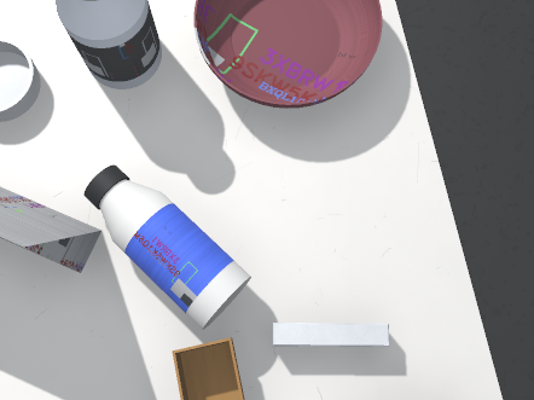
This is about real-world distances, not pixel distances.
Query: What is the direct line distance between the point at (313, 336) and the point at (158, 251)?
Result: 11.4 centimeters
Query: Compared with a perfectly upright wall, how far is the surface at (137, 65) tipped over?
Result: 0 deg
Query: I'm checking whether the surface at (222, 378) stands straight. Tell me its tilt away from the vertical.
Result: 90 deg
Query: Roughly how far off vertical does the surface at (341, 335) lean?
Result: 90 deg
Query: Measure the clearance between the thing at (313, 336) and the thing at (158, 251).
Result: 3.0 centimeters
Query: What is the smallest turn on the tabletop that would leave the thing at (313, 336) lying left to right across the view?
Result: 0 deg
